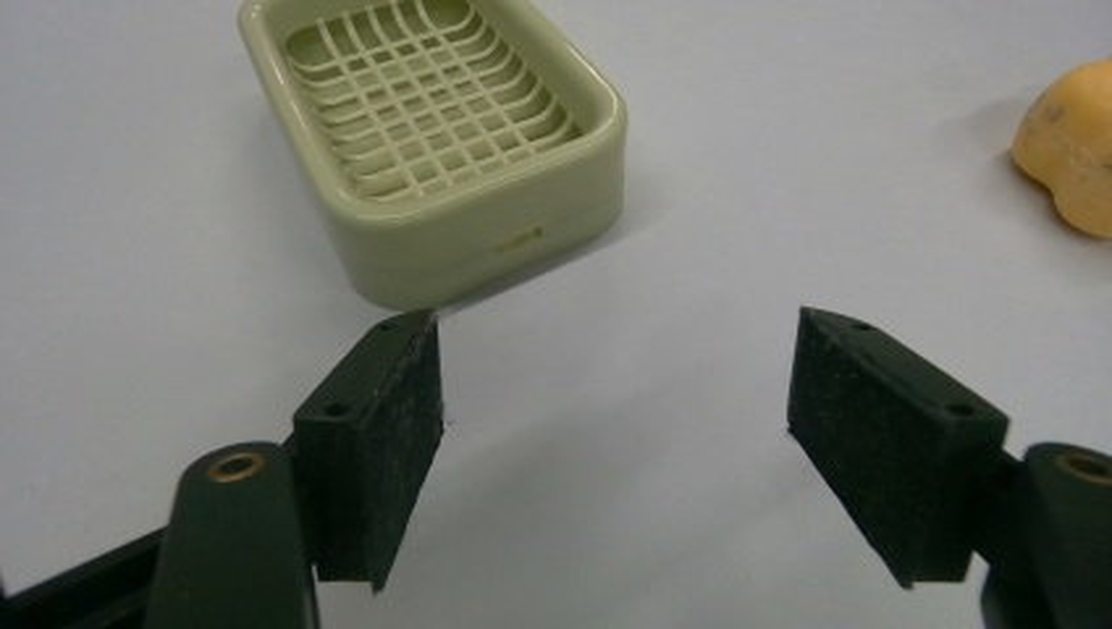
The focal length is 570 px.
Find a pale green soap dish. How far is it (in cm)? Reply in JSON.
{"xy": [452, 114], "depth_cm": 18.0}
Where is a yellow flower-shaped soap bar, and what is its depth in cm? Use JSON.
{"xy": [1063, 134], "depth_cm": 16.8}
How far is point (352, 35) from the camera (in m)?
0.197
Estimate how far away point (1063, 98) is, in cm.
16.8
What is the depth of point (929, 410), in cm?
6.8
